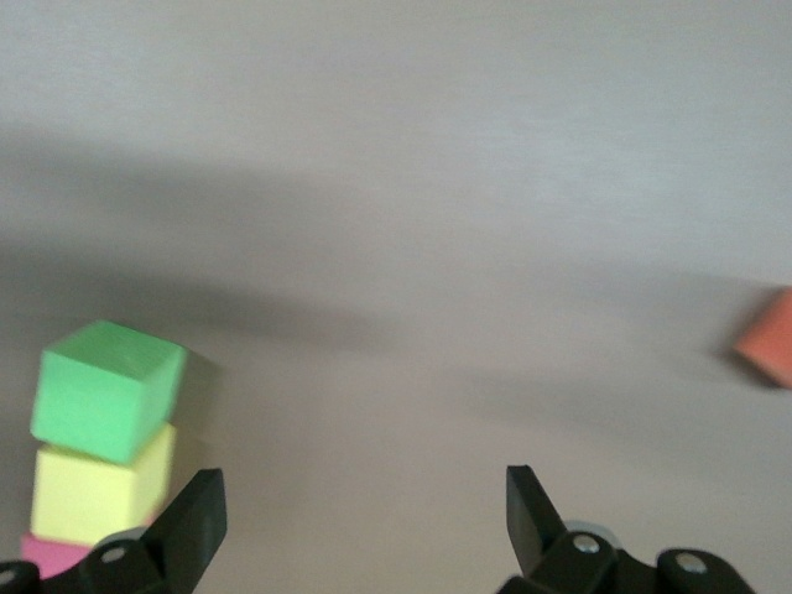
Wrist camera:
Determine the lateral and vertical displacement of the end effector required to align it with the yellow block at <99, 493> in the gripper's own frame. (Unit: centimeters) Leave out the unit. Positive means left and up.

+17.2, -7.4

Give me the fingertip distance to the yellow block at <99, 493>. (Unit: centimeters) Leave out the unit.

22.3

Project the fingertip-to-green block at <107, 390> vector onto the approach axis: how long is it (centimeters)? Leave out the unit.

11.8

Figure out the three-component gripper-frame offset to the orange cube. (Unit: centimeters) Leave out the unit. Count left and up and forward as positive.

-27.1, +1.4, +16.6

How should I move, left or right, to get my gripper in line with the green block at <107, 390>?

left

